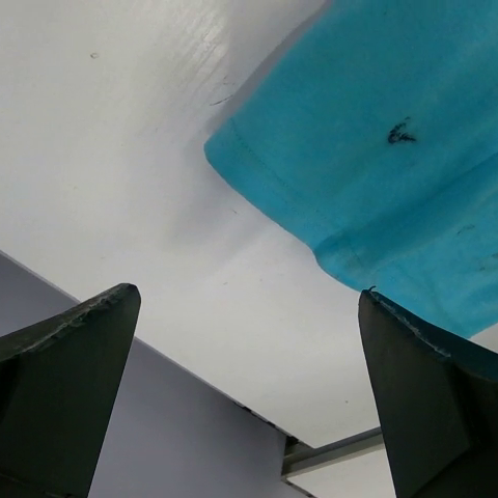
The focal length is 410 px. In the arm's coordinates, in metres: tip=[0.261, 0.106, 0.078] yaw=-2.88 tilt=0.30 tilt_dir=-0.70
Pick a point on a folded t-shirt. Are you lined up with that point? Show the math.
Folded t-shirt: pixel (429, 156)
Going straight down, the gripper lands at: (270, 222)
Error right in the image ≈ 0.063 m
Error up in the image ≈ 0.036 m
Image right, in the arm's axes = (cos(yaw), sin(yaw)) = (cos(-2.88), sin(-2.88)) = (-0.966, -0.259)
Image up, in the arm's axes = (-sin(yaw), cos(yaw)) = (0.259, -0.966)
Move = error right · image right + error up · image up = 0.063 · (-0.966, -0.259) + 0.036 · (0.259, -0.966) = (-0.052, -0.051) m
Target = tip + move = (0.261, 0.106) + (-0.052, -0.051) = (0.209, 0.055) m
Length of the move = √((-0.052)² + (-0.051)²) = 0.073 m
Lined up (within 0.02 m)? 0.073 ≥ 0.02, so no
